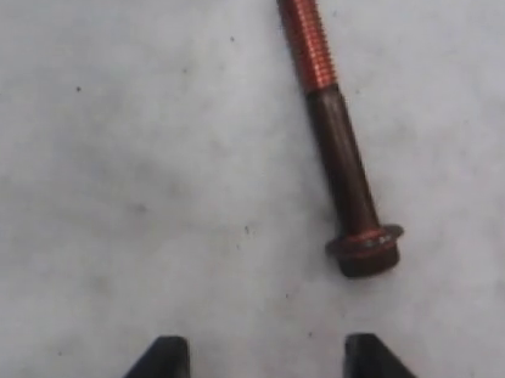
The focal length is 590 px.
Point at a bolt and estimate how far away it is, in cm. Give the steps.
Position in the image: (365, 250)
Edges: (280, 13), (377, 274)
Size in pixels = √((377 − 280)² + (274 − 13)²) = 278 px
Real size ≈ 7.0 cm
Depth = focal length × real size / size in pixels = 590 × 7.0 / 278 = 14.9 cm
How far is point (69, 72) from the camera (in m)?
0.15
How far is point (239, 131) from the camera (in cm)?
15.4
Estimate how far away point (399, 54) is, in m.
0.16
